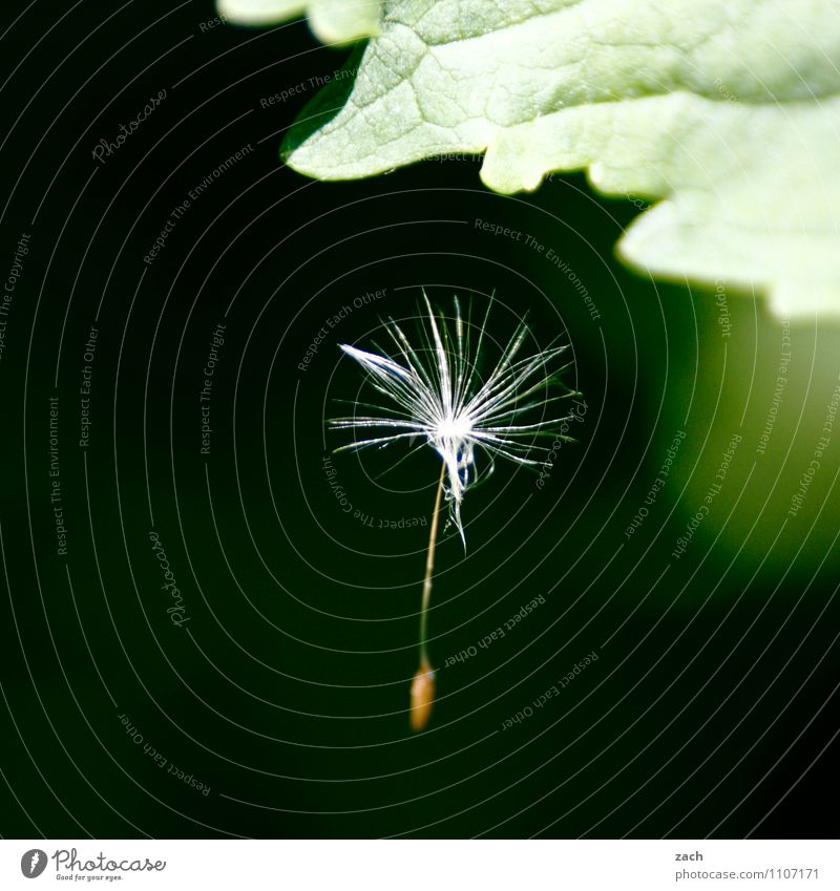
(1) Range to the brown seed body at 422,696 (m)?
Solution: 0.057
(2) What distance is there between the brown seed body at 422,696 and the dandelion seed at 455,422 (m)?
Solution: 0.012
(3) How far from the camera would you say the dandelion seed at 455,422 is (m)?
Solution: 0.058
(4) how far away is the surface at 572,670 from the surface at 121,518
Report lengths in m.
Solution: 0.020
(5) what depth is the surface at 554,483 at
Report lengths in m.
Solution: 0.057
